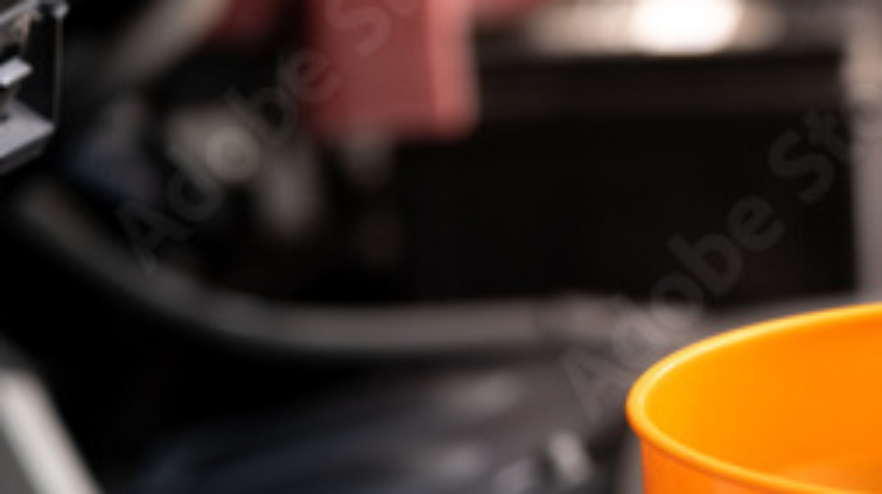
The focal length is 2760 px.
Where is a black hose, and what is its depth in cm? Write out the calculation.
Position in the image: (334, 324)
Edges: (5, 218), (691, 331)
Size in pixels = √((691 - 5)² + (331 - 218)²) = 695 px
Real size ≈ 25.6 cm
Distance from the camera = focal length × real size / size in pixels = 2760 × 25.6 / 695 = 101.7 cm
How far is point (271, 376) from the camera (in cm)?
104.3
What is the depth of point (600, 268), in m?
1.035
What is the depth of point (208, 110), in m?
1.170
